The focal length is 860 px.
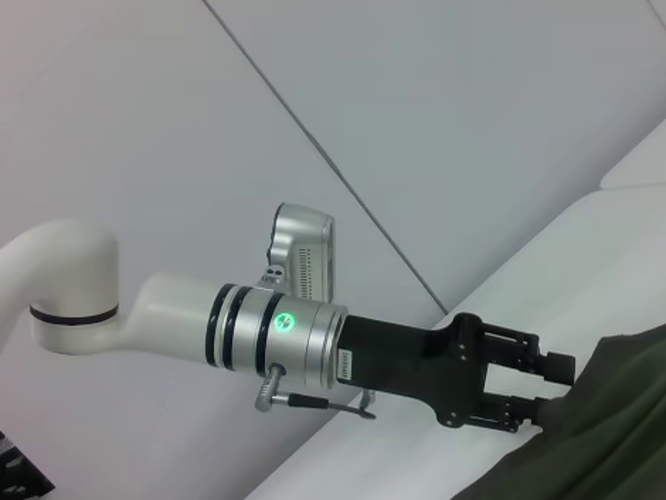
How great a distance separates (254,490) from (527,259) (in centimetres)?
36.0

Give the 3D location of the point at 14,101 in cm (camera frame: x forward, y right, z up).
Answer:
(80.4, -28.8, 13.5)

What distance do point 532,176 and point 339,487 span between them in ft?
1.350

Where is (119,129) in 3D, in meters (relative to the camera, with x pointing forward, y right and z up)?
(0.828, -0.201, 0.114)

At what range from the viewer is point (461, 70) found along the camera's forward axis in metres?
0.905

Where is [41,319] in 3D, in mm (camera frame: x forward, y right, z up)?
(578, -191, -46)

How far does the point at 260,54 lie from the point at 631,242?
39.7cm

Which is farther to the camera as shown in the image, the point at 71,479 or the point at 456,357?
the point at 71,479

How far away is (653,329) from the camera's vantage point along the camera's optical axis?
1.812 ft

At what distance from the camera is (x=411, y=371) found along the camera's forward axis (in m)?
0.551

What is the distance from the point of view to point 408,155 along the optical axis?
2.947 feet

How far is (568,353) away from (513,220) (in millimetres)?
318

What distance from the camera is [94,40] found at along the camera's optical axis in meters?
0.815

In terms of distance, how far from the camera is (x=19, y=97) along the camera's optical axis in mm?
804

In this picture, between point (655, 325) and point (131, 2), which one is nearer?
point (655, 325)

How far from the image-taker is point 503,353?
55.7cm

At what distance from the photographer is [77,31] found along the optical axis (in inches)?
31.93

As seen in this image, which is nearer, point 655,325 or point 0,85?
point 655,325

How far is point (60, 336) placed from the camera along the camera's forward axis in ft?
1.908

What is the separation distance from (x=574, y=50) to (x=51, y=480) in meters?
0.697

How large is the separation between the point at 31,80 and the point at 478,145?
17.49 inches
